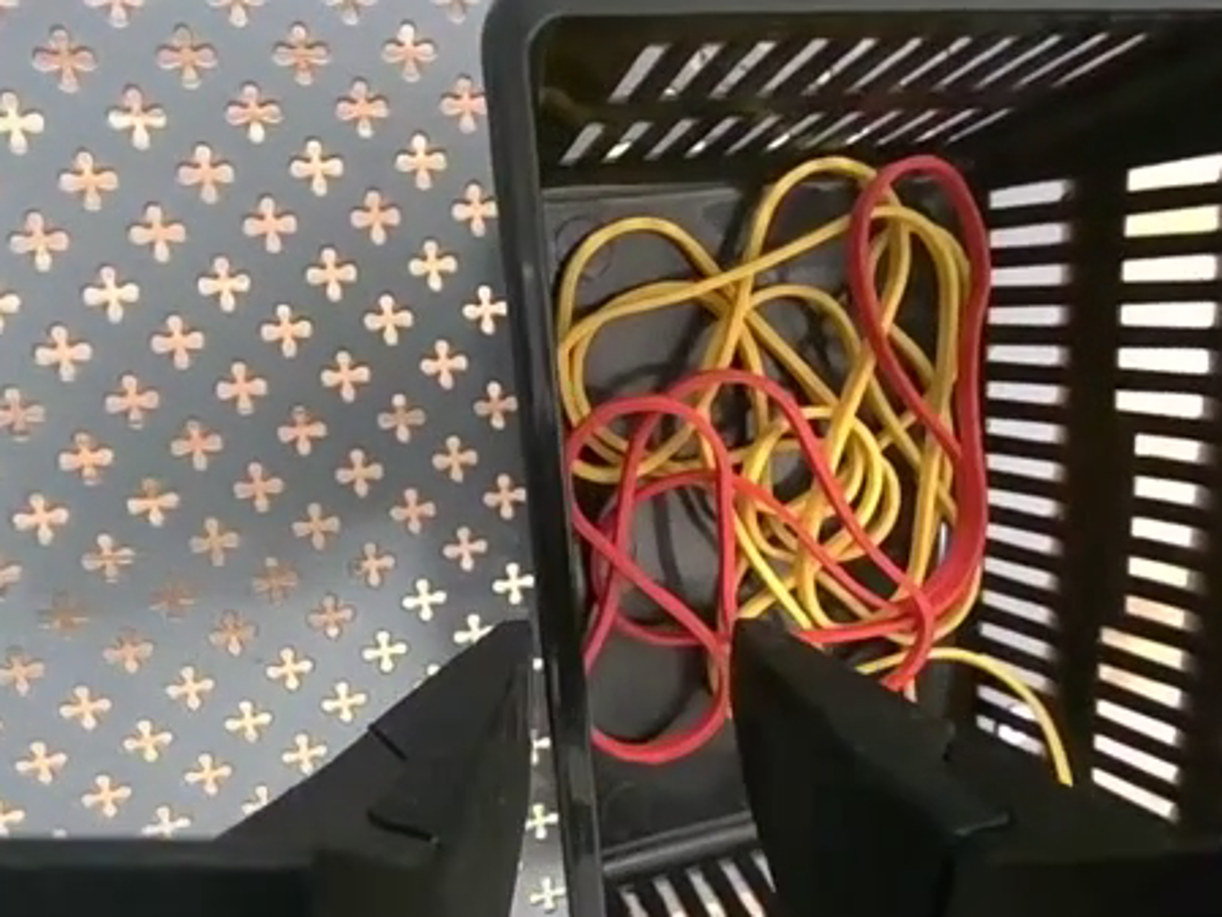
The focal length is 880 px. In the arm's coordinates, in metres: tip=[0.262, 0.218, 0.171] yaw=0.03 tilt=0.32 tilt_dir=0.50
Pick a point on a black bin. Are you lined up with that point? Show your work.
Black bin: pixel (1122, 112)
Where the gripper would land: (430, 448)
Offset right in the image: about 0.188 m
Offset up in the image: about 0.096 m
Image right, in the arm's axes = (cos(yaw), sin(yaw)) = (cos(0.03), sin(0.03)) = (1.000, 0.030)
Image up, in the arm's axes = (-sin(yaw), cos(yaw)) = (-0.030, 1.000)
Move = offset right * image right + offset up * image up = 0.188 * (1.000, 0.030) + 0.096 * (-0.030, 1.000) = (0.185, 0.102) m
Target = tip + move = (0.262, 0.218) + (0.185, 0.102) = (0.447, 0.320) m
Length of the move = sqrt(0.185^2 + 0.102^2) = 0.211 m
Lined up (within 0.02 m)? 0.211 >= 0.02, so no
